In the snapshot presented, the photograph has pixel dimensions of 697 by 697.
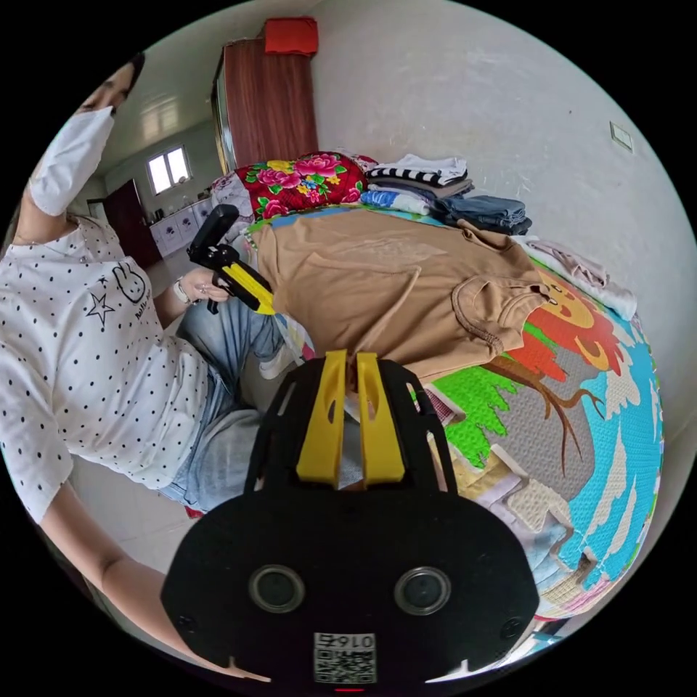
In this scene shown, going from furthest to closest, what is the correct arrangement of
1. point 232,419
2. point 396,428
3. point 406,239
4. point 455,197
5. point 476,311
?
point 455,197 → point 406,239 → point 232,419 → point 476,311 → point 396,428

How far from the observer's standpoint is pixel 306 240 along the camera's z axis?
0.534m

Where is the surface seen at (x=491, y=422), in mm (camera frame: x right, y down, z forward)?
(125, 61, 151)

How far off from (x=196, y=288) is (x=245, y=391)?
27.57 inches

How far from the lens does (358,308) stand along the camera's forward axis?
27.6 cm

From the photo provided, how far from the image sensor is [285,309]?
0.352 metres

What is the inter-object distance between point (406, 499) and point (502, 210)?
2.722 ft

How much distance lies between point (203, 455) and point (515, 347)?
537mm

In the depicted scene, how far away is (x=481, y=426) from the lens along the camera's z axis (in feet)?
0.496

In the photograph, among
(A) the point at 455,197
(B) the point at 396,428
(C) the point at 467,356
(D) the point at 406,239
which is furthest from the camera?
(A) the point at 455,197

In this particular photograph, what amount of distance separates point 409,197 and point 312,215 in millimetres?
449

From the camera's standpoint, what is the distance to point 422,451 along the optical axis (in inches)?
2.53

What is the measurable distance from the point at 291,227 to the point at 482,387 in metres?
0.746

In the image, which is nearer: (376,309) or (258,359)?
(376,309)

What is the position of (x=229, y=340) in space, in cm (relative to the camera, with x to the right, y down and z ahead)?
(-37.6, -4.2, 56.7)

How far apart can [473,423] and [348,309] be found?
0.672 feet

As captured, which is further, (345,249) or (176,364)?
(345,249)

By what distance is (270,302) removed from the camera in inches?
13.70

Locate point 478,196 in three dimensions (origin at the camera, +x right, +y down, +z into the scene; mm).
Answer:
(611, -753, 685)

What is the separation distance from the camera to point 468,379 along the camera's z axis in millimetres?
185

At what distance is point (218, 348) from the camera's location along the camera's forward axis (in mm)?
531

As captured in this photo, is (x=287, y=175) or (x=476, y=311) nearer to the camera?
(x=476, y=311)

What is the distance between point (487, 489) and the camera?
0.477 ft
